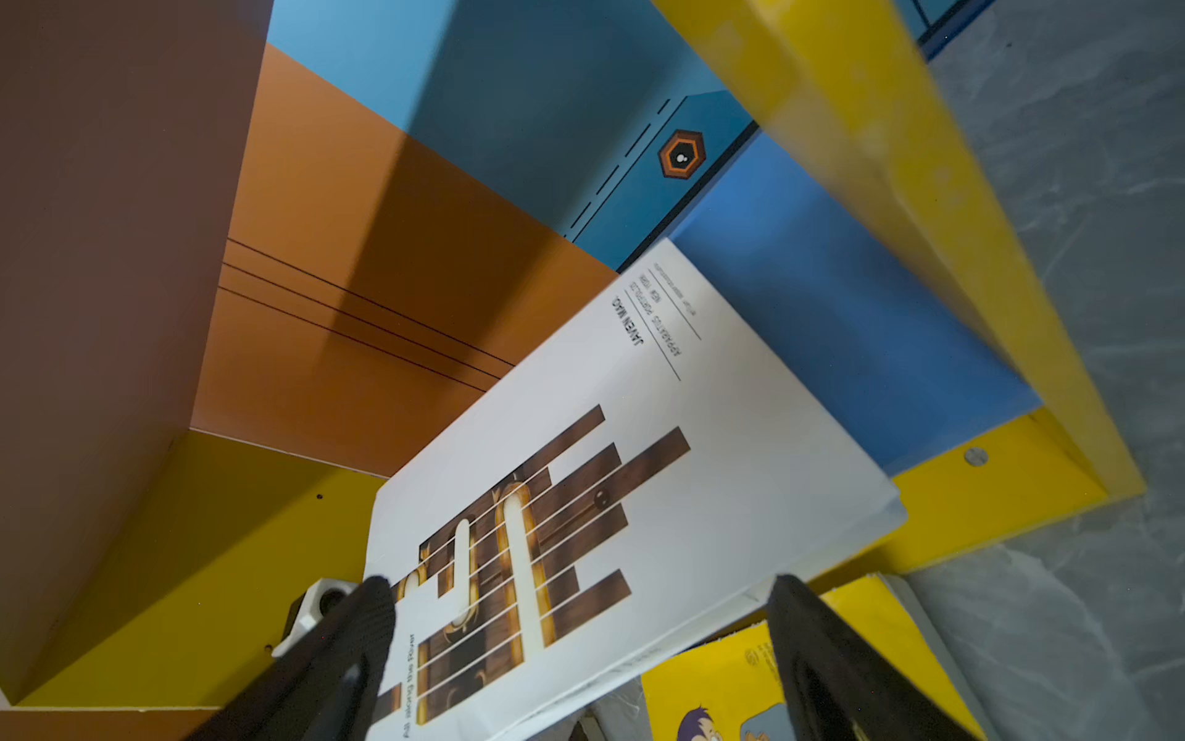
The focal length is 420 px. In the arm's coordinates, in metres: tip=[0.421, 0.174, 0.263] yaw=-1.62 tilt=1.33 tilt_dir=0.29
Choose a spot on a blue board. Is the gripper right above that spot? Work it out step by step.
Blue board: at (915, 387)
Spot straight below the gripper: (971, 664)
Gap right in the picture: about 0.061 m (measured in the arm's xy plane; from this camera angle, the point appears left of the landing spot)
Gap up in the picture: about 0.065 m
Picture right, in the arm's axes = (cos(yaw), sin(yaw)) = (cos(-1.62), sin(-1.62)) = (-0.049, -0.999)
Picture up, in the arm's axes = (-sin(yaw), cos(yaw)) = (0.999, -0.049)
Move = gap right * picture right + gap up * picture up = 0.061 * (-0.049, -0.999) + 0.065 * (0.999, -0.049) = (0.062, -0.064) m
New position = tip + move = (0.421, 0.174) + (0.062, -0.064) = (0.483, 0.110) m
Distance to move = sqrt(0.062^2 + (-0.064)^2) = 0.089 m
Lined up (within 0.02 m)? 0.089 >= 0.02, so no
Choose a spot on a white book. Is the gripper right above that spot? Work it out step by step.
White book: at (598, 520)
Spot straight below the gripper: (971, 664)
Gap right in the picture: about -0.054 m
Gap up in the picture: about 0.043 m
Picture right, in the arm's axes = (cos(yaw), sin(yaw)) = (cos(-1.62), sin(-1.62)) = (-0.049, -0.999)
Picture up, in the arm's axes = (-sin(yaw), cos(yaw)) = (0.999, -0.049)
Move = gap right * picture right + gap up * picture up = -0.054 * (-0.049, -0.999) + 0.043 * (0.999, -0.049) = (0.046, 0.052) m
New position = tip + move = (0.421, 0.174) + (0.046, 0.052) = (0.467, 0.226) m
Distance to move = sqrt(0.046^2 + 0.052^2) = 0.069 m
Lined up (within 0.02 m)? 0.069 >= 0.02, so no
